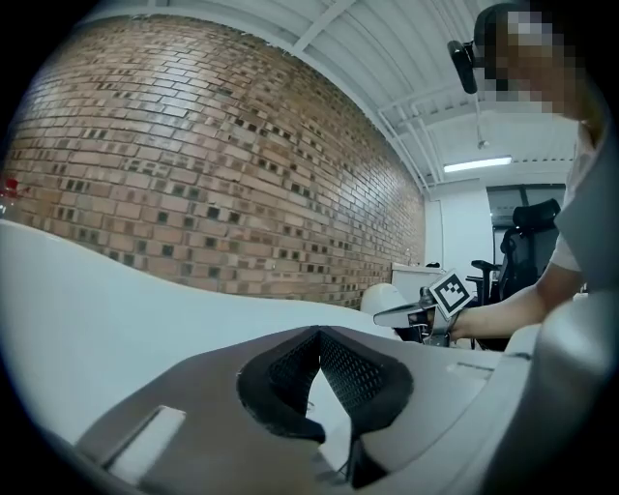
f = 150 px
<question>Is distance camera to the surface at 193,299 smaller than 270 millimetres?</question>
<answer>no</answer>
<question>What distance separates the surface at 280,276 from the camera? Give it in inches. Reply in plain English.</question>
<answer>Looking through the camera, the surface at 280,276 is about 28.2 inches away.</answer>
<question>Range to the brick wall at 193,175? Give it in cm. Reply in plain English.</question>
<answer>The depth of the brick wall at 193,175 is 46.5 centimetres.</answer>
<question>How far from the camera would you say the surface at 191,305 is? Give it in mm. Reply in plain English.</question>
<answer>Relative to the camera, the surface at 191,305 sits at a depth of 429 millimetres.</answer>
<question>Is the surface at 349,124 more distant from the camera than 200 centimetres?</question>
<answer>no</answer>
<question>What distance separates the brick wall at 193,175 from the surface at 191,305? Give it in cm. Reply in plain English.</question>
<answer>The surface at 191,305 lies at a distance from the brick wall at 193,175 of about 51.4 centimetres.</answer>
